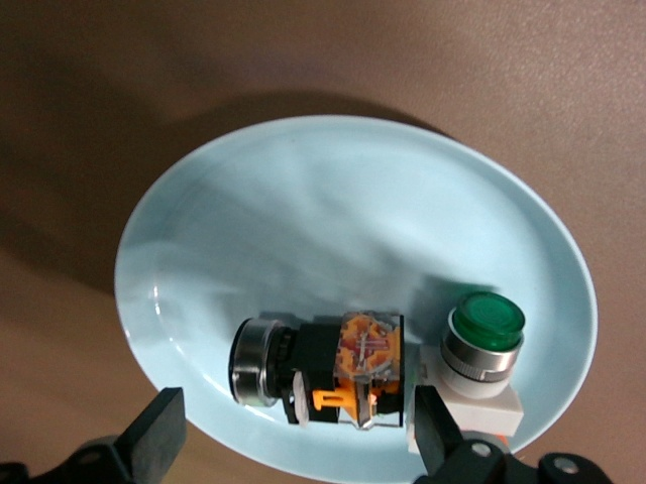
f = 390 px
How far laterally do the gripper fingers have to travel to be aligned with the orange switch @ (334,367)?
Right: 1.3 centimeters.

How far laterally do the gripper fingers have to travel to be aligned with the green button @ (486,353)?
Right: 6.4 centimeters.

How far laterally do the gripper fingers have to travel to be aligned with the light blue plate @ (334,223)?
Right: 1.3 centimeters.

